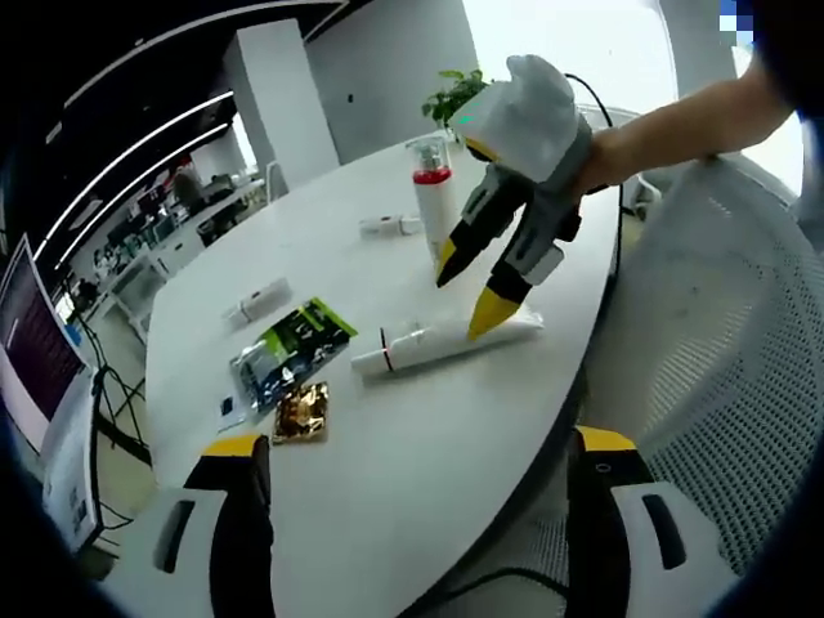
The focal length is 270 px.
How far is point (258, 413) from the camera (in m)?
0.24
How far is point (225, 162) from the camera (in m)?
3.85
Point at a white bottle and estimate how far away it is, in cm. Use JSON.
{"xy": [433, 173], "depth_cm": 27.1}
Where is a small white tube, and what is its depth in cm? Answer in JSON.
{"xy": [413, 344], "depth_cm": 24.4}
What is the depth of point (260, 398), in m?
0.26
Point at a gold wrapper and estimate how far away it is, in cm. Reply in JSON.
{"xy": [301, 411], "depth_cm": 23.6}
